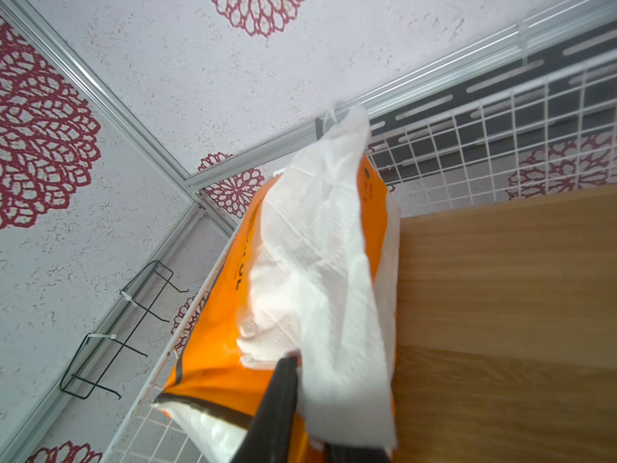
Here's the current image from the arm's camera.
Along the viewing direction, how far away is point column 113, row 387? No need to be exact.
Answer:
~0.50 m
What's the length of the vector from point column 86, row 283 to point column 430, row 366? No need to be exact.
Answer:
~0.61 m
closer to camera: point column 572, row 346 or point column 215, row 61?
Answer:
point column 572, row 346
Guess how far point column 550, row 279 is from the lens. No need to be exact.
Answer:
~0.13 m
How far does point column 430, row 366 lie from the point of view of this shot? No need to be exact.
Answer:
~0.13 m
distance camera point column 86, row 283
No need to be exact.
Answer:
~0.50 m
